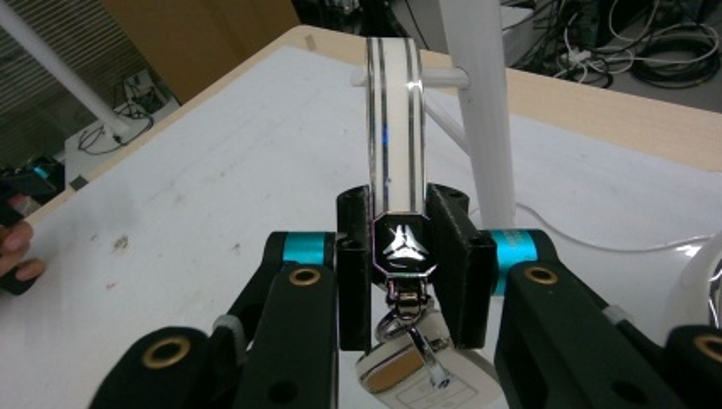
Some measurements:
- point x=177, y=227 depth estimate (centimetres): 37.2
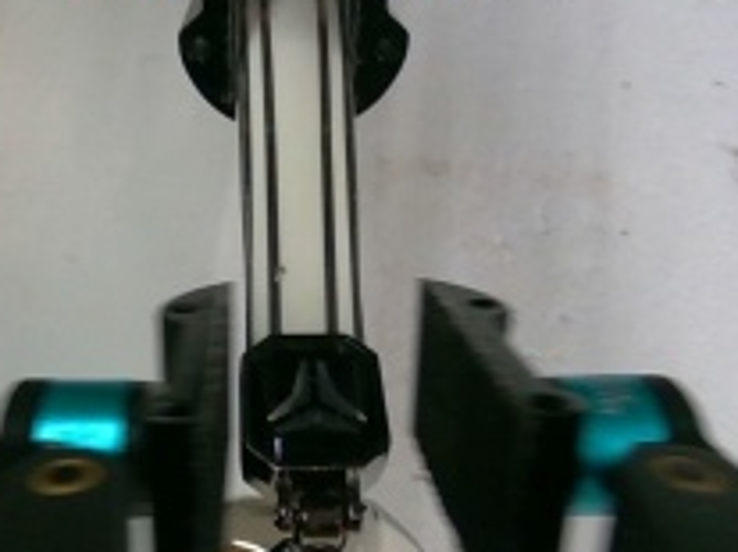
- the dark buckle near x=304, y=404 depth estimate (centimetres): 9.3
